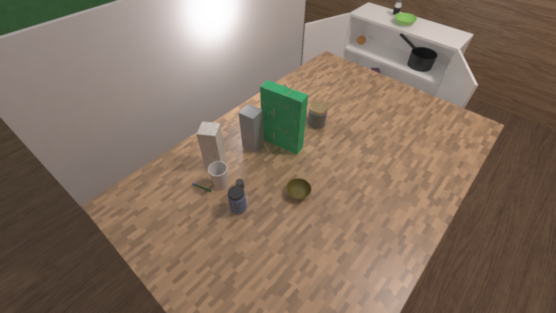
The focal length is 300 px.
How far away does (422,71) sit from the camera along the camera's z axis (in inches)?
79.39

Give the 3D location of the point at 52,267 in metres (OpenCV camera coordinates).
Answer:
(-1.422, 0.698, 1.860)

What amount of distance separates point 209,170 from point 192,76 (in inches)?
23.26

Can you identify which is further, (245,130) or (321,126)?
(321,126)

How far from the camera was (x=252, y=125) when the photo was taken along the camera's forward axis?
3.940ft

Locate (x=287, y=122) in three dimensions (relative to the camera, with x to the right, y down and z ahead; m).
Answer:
(0.039, -0.141, 1.210)

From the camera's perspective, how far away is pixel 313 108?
137.1 cm

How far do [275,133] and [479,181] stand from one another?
6.391 ft

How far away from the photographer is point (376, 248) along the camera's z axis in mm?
1026

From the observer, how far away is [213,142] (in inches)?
44.50

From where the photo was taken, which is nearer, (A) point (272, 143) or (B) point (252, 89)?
(A) point (272, 143)

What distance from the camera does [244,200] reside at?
3.496 feet

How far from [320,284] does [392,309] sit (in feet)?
0.734

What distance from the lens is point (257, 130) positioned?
4.101 ft

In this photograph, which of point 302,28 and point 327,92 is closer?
point 327,92

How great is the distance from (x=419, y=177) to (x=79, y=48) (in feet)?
4.551

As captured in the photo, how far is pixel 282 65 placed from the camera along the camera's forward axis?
1.999 meters
